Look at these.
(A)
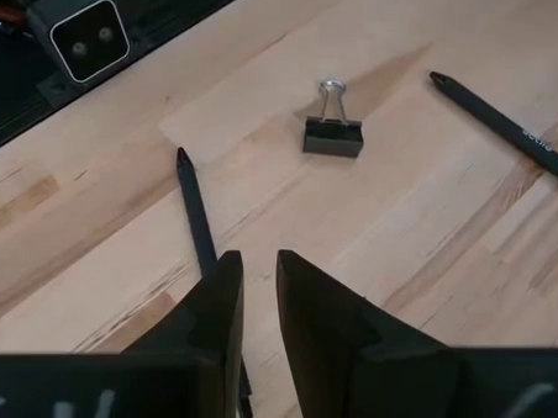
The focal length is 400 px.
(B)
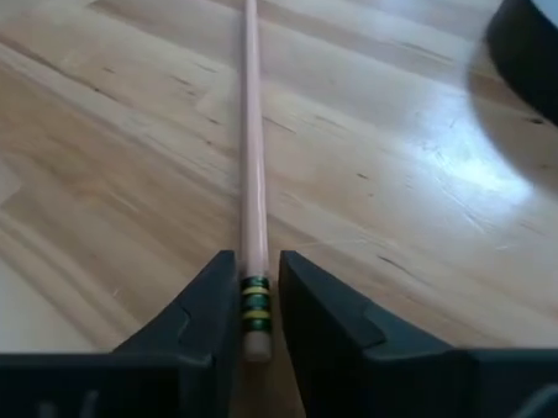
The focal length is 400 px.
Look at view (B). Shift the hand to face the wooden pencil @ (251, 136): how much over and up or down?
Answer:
0.1 centimeters to the left, then 2.5 centimeters up.
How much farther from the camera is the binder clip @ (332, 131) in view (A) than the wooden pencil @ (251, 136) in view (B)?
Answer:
8.8 centimeters.
